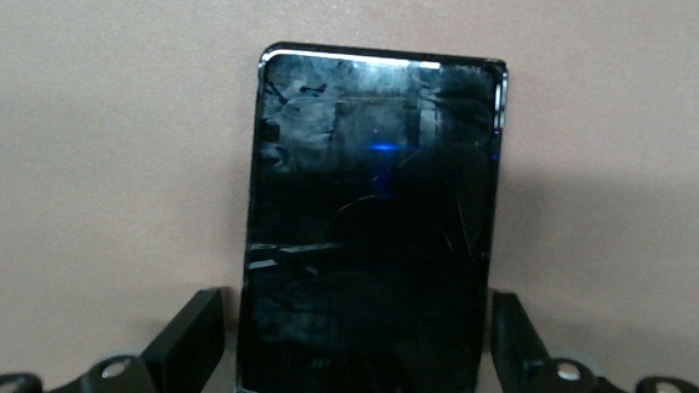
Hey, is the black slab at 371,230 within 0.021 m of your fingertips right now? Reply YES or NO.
NO
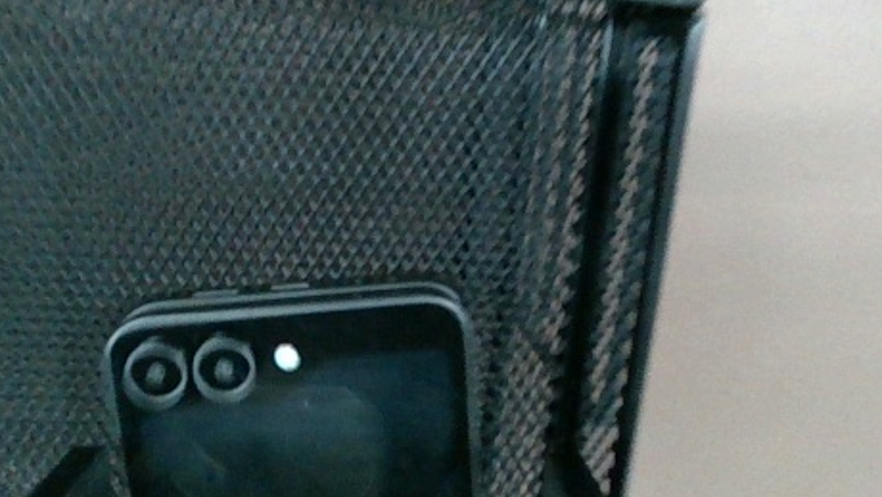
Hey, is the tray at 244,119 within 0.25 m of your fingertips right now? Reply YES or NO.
YES
